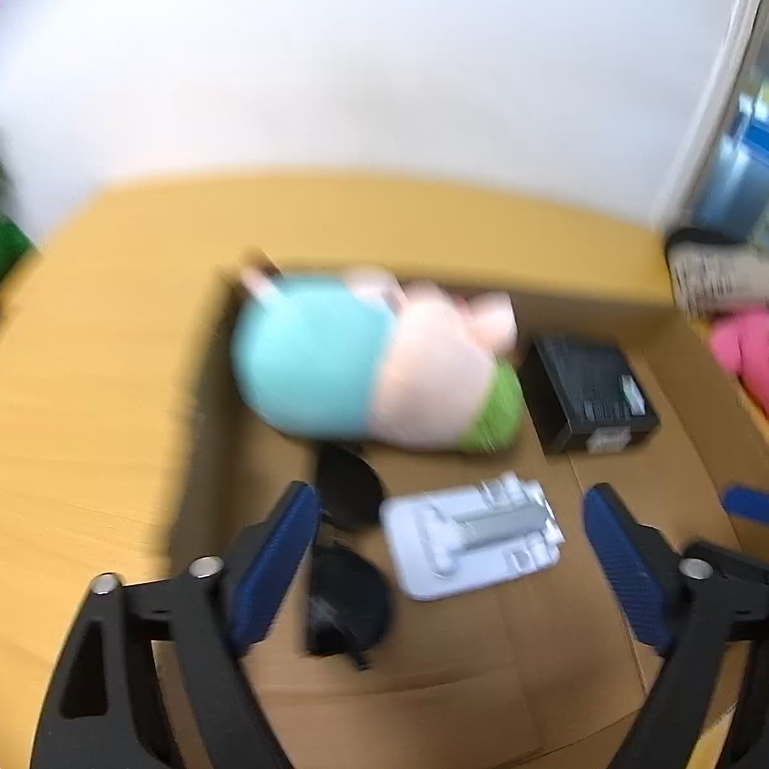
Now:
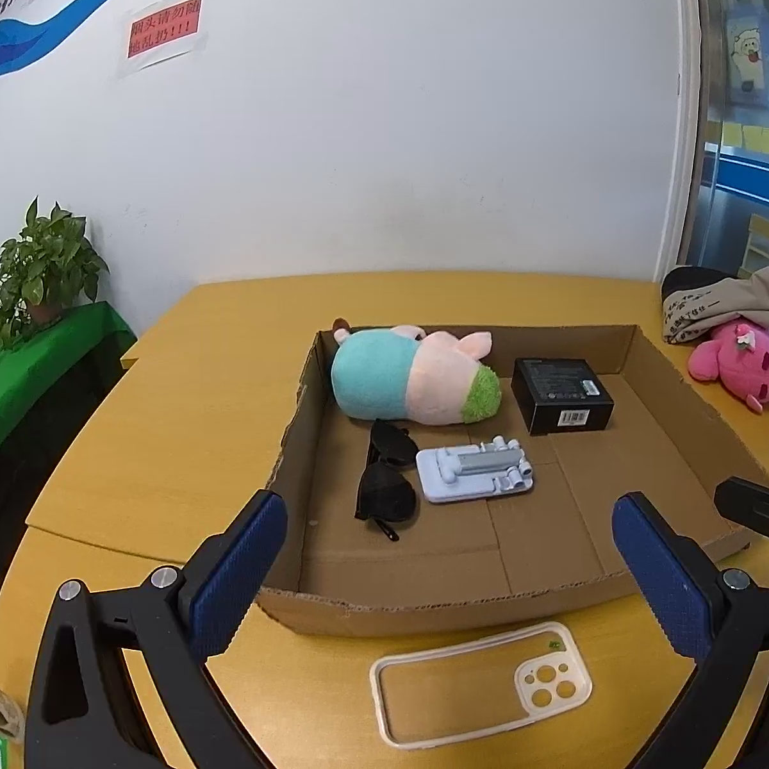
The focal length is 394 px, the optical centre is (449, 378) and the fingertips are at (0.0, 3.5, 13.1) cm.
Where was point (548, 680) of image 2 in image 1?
out of view
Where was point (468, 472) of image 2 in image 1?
[470, 549]
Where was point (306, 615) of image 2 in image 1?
out of view
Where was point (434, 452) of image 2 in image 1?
[415, 510]
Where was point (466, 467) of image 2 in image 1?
[468, 542]
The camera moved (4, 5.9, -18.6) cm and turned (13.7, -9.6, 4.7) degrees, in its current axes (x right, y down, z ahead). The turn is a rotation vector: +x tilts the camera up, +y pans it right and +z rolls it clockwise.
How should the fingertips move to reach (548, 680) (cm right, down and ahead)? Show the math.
Same point in image 1: out of view, so can't triangulate
Depth by eye ≈ 21.9 cm
Right of the camera ≈ 7.3 cm
Down from the camera ≈ 22.1 cm
Offset = (right, down, depth) − fingertips = (7.3, 22.1, 21.9) − (0.0, 3.5, 13.1) = (7.3, 18.6, 8.8) cm
Is that point where the fingertips would close? no
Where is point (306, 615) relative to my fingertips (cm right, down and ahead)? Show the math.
Same point in image 1: out of view, so can't triangulate
Depth by eye ≈ 20.3 cm
Right of the camera ≈ -9.0 cm
Down from the camera ≈ 14.9 cm
Offset = (right, down, depth) − fingertips = (-9.0, 14.9, 20.3) − (0.0, 3.5, 13.1) = (-9.0, 11.4, 7.2) cm
Is that point where the fingertips would close? no
